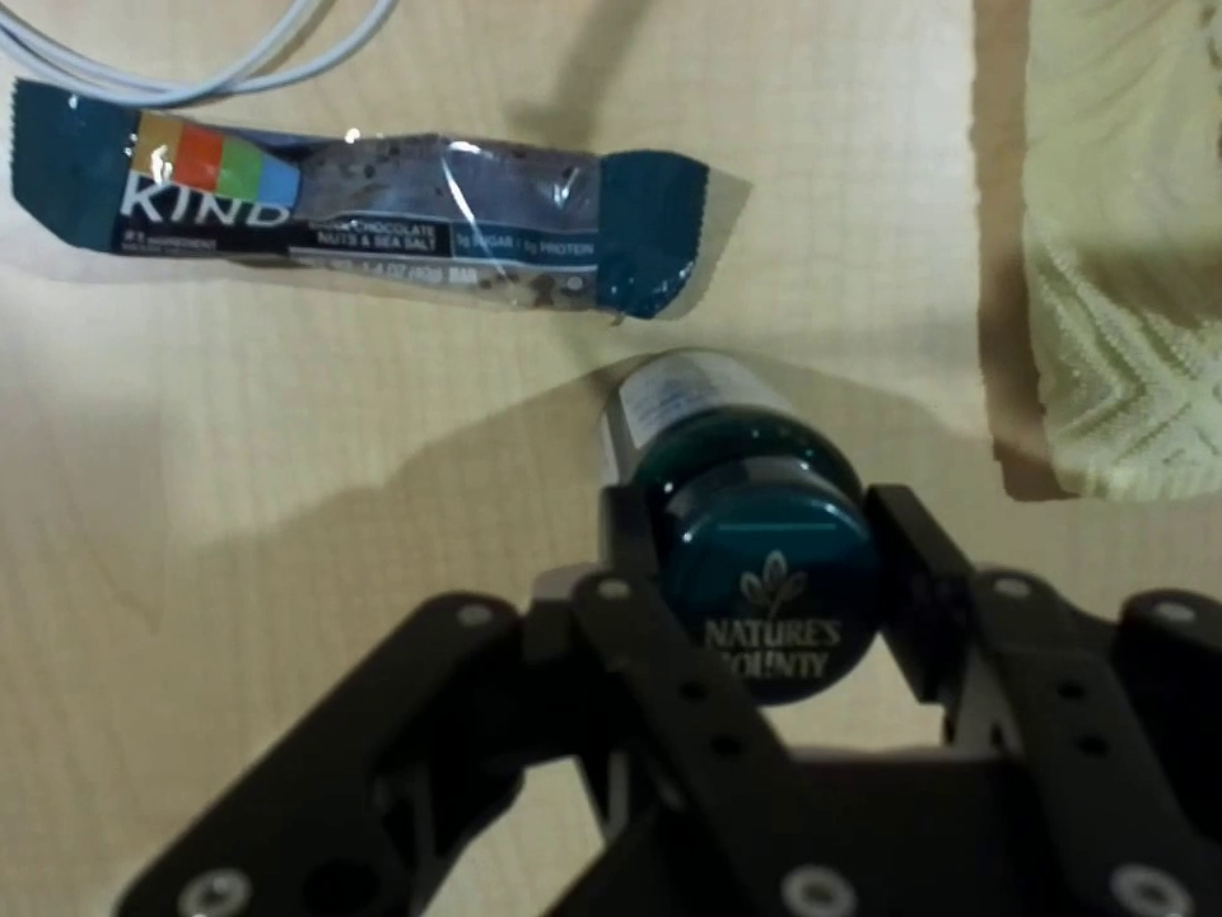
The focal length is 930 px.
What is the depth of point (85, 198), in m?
0.207
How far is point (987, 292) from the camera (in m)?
0.261
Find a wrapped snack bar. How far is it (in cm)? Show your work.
Location: (360, 212)
Endpoints: (9, 162), (705, 242)
Span in the image = √((705 - 9)² + (242 - 162)²) = 701 px
Physical span ≈ 15.5 cm
Depth = focal length × physical span / span in the image = 930 × 15.5 / 701 = 20.6 cm
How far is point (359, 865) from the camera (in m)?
0.082
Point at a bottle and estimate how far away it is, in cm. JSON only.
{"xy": [747, 441], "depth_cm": 17.3}
